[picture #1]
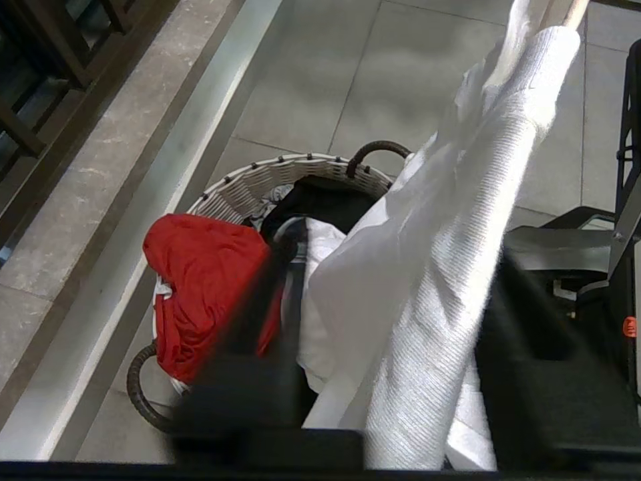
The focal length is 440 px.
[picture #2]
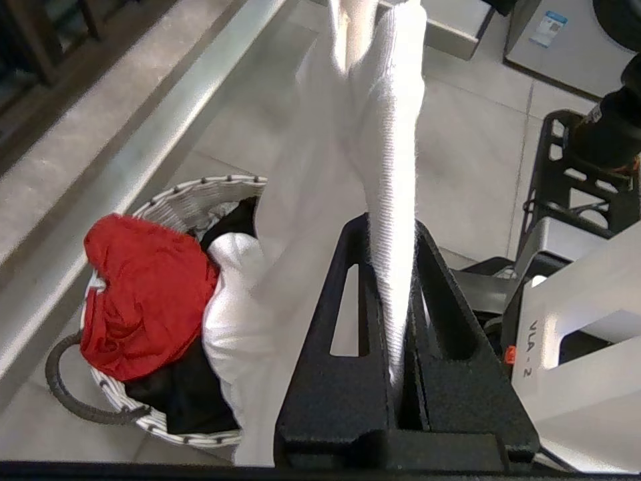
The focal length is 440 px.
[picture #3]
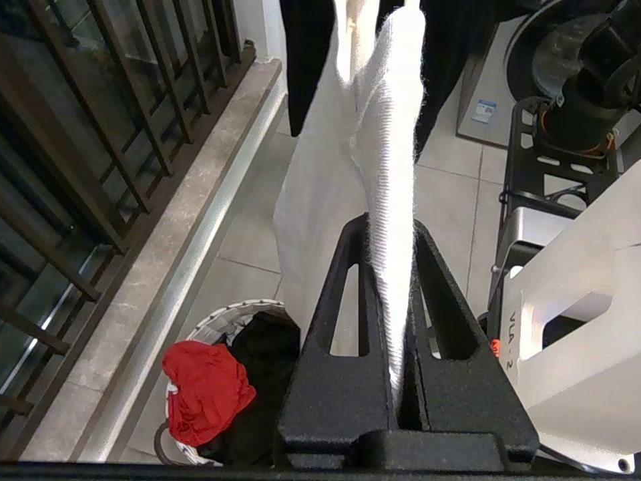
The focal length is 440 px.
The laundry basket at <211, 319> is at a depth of ninety-nine centimetres.
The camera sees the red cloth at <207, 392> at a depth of eighty-eight centimetres.
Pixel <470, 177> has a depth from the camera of one hundred sixty-six centimetres.
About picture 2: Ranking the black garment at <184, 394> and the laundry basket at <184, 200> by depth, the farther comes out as the laundry basket.
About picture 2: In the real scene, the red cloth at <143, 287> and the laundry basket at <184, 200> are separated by seventeen centimetres, point to point.
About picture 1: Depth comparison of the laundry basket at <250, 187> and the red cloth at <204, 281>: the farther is the laundry basket.
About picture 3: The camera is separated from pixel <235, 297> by one hundred thirty-nine centimetres.
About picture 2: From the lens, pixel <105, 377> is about fifty-four centimetres away.
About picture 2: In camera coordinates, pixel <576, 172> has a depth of fifty-nine centimetres.
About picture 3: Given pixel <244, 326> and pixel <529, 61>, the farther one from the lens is pixel <529, 61>.
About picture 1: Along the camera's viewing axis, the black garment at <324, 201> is fifty-nine centimetres out.
